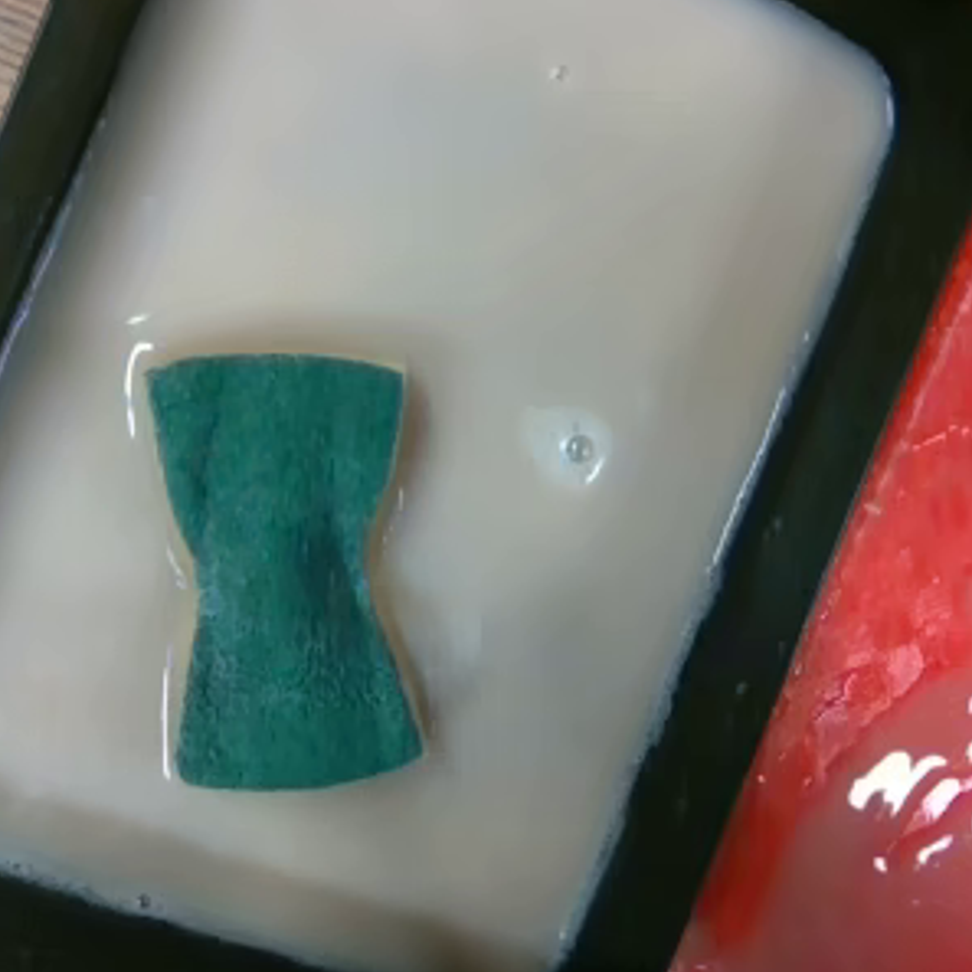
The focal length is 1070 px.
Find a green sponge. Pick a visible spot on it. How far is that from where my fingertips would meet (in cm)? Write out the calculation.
Where the fingertips would meet: at (471, 904), depth: about 9.5 cm
Green sponge: at (273, 423), depth: about 23.1 cm
Forward = object depth - fingertip depth = 23.1 - 9.5 = 13.6 cm
Right of the fingertips: about -4.4 cm
Down from the fingertips: about -5.6 cm
Total distance = sqrt(forward^2 + right^2 + down^2) = sqrt(13.6^2 + (-4.4)^2 + (-5.6)^2) = 15.4 cm
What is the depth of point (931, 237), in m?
0.246
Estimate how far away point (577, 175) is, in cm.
24.9
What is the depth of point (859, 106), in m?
0.260
